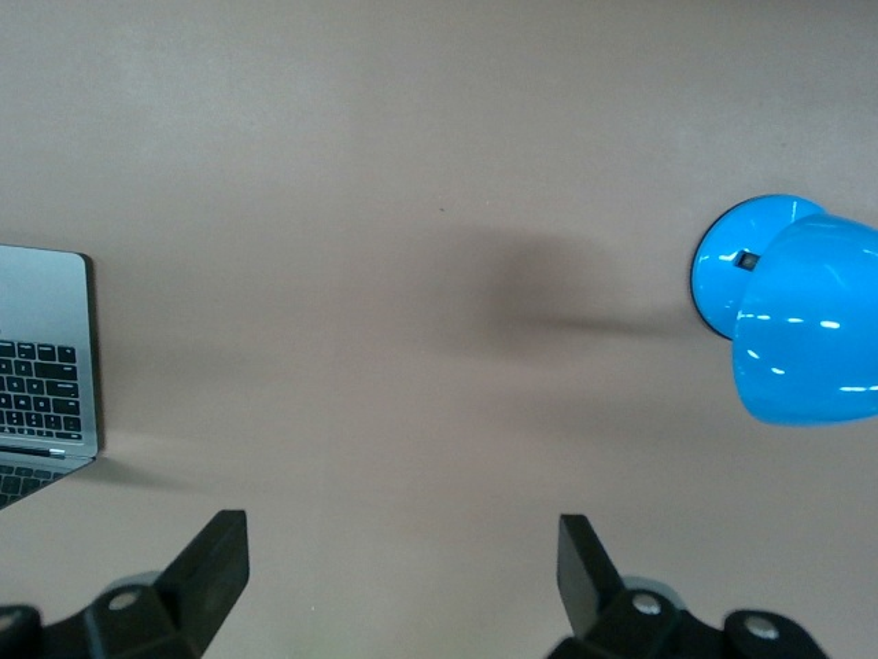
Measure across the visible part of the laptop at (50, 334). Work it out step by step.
True size ~ 21.8 cm
Edge pixels: (50, 250), (50, 483)
Apparent size = 483 - 250 = 233 px
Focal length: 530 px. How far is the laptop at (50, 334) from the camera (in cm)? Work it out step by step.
Depth = focal length * true size / apparent size = 530 * 21.8 / 233 = 49.6 cm
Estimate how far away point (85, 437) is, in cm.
53.7
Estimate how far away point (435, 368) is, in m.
0.527
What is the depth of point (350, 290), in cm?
50.7
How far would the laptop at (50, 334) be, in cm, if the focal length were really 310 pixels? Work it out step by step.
Depth = focal length * true size / apparent size = 310 * 21.8 / 233 = 29.0 cm
